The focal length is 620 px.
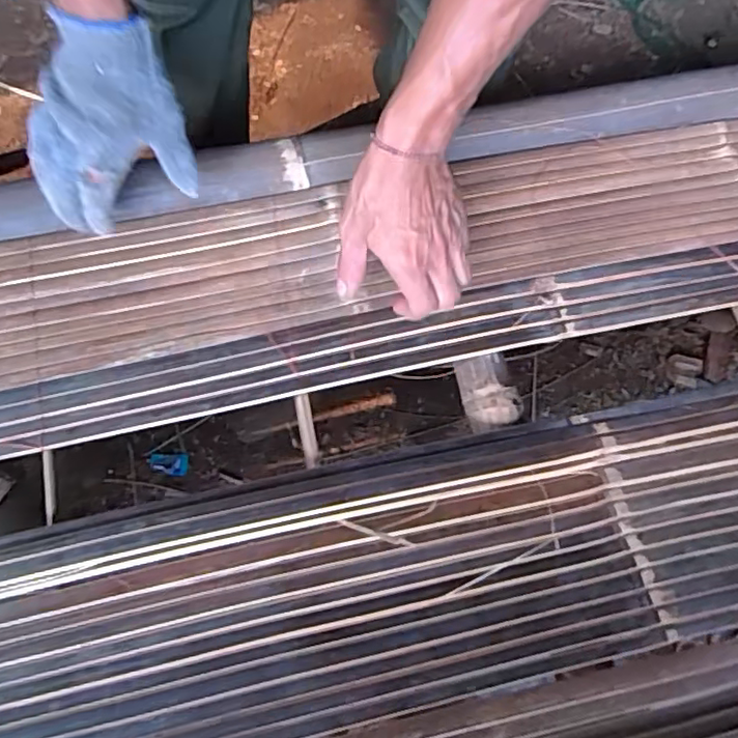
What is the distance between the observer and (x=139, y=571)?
0.449m

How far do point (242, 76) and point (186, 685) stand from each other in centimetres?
64.7

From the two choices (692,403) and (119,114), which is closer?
(119,114)

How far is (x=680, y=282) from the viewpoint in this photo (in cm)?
54.8

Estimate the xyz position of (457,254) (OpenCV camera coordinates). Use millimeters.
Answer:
(66, -85, 458)

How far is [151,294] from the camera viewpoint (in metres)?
0.543

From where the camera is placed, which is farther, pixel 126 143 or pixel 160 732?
pixel 126 143

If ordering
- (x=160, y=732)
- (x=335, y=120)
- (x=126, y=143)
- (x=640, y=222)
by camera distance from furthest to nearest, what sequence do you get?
(x=335, y=120) → (x=640, y=222) → (x=126, y=143) → (x=160, y=732)

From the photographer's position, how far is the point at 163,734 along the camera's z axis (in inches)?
16.34

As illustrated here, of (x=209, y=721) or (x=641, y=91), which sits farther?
(x=641, y=91)

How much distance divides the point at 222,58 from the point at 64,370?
0.387 m

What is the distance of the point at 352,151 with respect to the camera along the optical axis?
584mm

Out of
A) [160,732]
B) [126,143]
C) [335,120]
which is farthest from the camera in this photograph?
[335,120]

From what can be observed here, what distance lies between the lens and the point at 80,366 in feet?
1.715

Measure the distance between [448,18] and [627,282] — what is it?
0.965 feet

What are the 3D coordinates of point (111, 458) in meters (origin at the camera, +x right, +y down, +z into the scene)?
(-0.342, 0.119, 0.821)

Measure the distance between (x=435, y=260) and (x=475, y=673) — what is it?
297 mm

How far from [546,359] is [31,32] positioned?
98.1cm

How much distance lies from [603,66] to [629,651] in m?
0.937

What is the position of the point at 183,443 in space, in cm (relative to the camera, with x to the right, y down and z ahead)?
(-24.8, 9.9, 83.0)

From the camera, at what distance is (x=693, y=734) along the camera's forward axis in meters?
0.433

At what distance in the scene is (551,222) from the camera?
0.568 meters

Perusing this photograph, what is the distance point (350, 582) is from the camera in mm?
461
